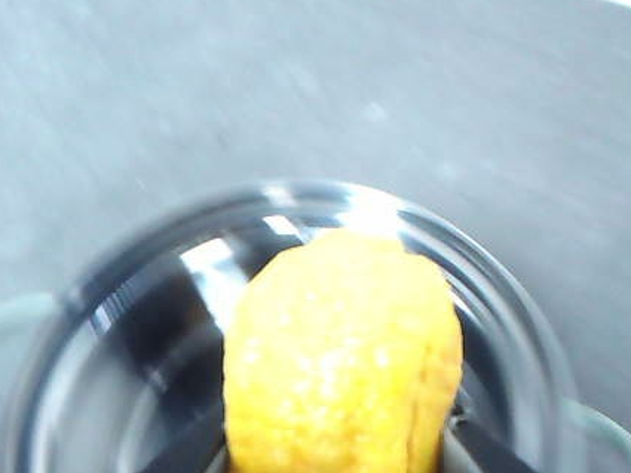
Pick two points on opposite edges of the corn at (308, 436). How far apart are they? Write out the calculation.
Actual span ~ 3.4 cm
Edges: (227, 435), (439, 440)
Span in pixels = sqrt((439 - 227)**2 + (440 - 435)**2) = 212 px
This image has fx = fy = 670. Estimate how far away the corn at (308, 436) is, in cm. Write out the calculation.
Depth = focal length * actual span / span in pixels = 670 * 3.4 / 212 = 10.7 cm
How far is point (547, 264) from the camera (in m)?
0.453
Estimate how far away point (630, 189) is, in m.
0.477
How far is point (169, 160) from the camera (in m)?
0.519
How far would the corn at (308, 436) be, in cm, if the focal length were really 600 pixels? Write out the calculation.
Depth = focal length * actual span / span in pixels = 600 * 3.4 / 212 = 9.6 cm
